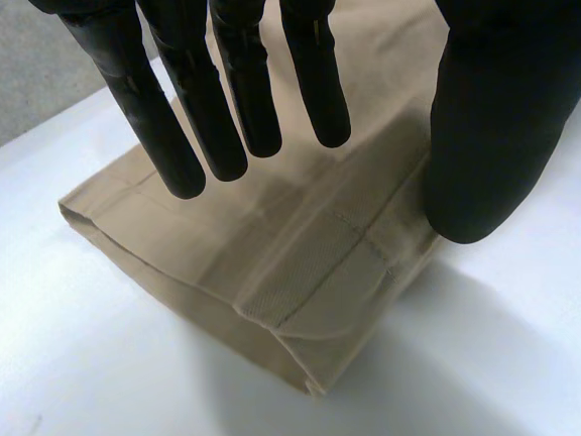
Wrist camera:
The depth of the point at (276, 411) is 12.2 cm.
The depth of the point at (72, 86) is 60.9 cm.
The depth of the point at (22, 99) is 58.2 cm.
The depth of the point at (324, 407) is 11.8 cm.
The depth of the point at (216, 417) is 12.7 cm.
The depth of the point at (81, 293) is 20.7 cm.
